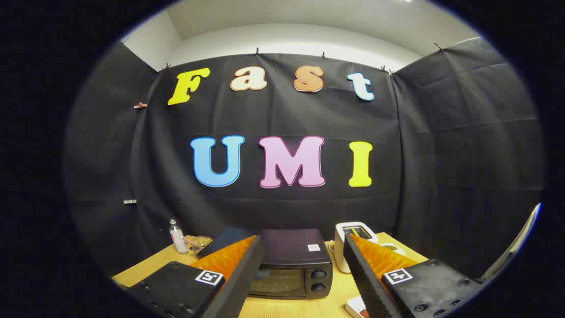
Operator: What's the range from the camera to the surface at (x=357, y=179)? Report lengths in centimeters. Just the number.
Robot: 89.1
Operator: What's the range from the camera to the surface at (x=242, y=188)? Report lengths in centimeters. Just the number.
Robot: 85.7
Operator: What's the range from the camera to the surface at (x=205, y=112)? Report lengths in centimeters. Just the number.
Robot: 90.5
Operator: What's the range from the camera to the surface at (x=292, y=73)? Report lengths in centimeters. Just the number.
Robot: 96.3
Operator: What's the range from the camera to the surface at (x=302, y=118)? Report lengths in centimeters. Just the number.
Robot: 92.3
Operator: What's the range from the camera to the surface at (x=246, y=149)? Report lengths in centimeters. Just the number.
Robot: 89.2
